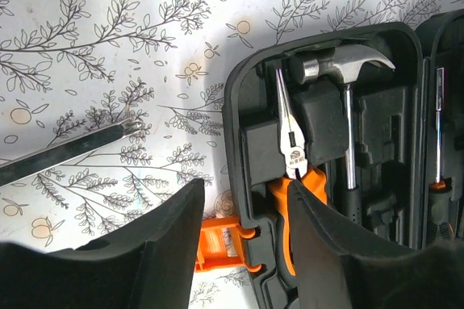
Input: side-to-side offset of the pliers at pixel (292, 142) from fingertips
Output: 3.0 centimetres to the right
Input: side-to-side offset of the tool case at pixel (394, 101) from fingertips
Output: 10.5 centimetres to the right
Input: How far must I translate sideways so my jaws align with the screwdriver at pixel (439, 226)?
Output: 16.9 centimetres to the right
Input: Tell me the along-axis distance from the gripper's tips to the tool case at pixel (394, 101).
Output: 8.5 centimetres
Input: what is distance of the pliers at pixel (292, 142) to the camera
Output: 20.2 centimetres
